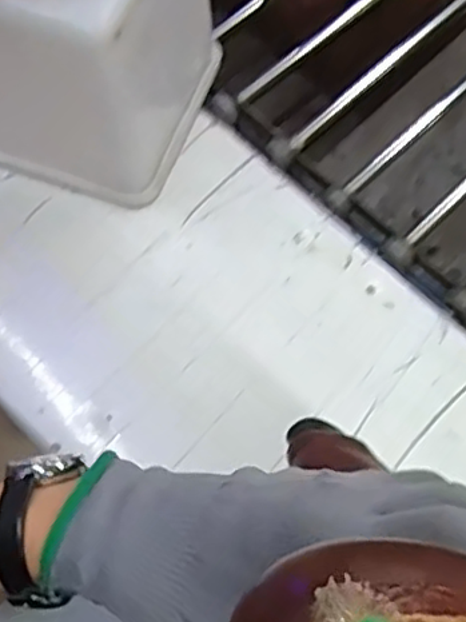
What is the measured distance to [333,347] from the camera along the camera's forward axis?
1.583ft

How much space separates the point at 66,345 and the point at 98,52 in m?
0.18

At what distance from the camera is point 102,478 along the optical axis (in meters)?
0.28

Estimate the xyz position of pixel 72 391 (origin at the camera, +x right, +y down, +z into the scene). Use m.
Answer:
(-0.096, 0.049, 0.473)

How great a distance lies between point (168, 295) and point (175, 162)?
99 mm

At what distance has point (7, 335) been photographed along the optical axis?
19.25 inches

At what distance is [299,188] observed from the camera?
1.712 ft

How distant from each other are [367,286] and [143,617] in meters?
0.29

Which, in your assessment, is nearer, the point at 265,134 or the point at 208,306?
the point at 208,306

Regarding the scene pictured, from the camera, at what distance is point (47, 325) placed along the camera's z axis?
492mm

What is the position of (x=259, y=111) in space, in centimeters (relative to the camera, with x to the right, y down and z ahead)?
(2.1, -15.6, 59.2)

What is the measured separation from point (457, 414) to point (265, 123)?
0.26 meters

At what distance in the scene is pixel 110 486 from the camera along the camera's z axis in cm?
27.8

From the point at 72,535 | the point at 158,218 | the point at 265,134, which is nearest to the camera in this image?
the point at 72,535

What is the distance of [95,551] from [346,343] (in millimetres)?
259

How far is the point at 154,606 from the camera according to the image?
25.4 centimetres

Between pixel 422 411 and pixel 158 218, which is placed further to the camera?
pixel 158 218

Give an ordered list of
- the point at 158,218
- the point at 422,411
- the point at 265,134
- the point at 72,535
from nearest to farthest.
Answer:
the point at 72,535 → the point at 422,411 → the point at 158,218 → the point at 265,134

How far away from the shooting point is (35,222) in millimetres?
518

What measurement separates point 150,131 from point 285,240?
0.369 feet

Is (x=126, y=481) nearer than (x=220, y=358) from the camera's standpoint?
Yes

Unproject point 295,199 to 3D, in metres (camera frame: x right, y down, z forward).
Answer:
(0.043, -0.076, 0.519)

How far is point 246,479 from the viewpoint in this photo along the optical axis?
0.911 feet
